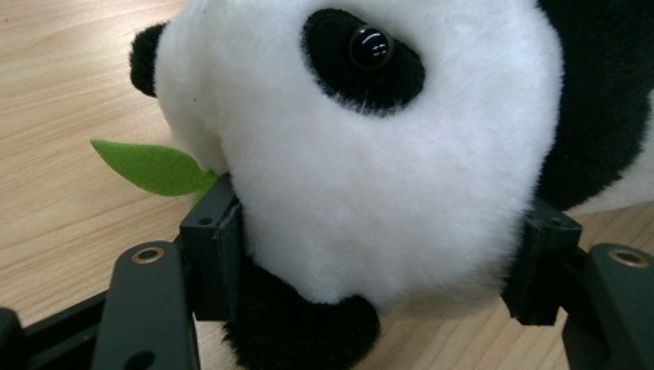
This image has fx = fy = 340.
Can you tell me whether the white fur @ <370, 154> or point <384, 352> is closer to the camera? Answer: The white fur @ <370, 154> is nearer the lens.
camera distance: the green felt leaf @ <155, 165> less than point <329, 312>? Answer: No.
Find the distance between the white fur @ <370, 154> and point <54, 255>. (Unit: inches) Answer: roughly 5.1 in
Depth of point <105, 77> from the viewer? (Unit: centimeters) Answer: That's 18.0 cm.
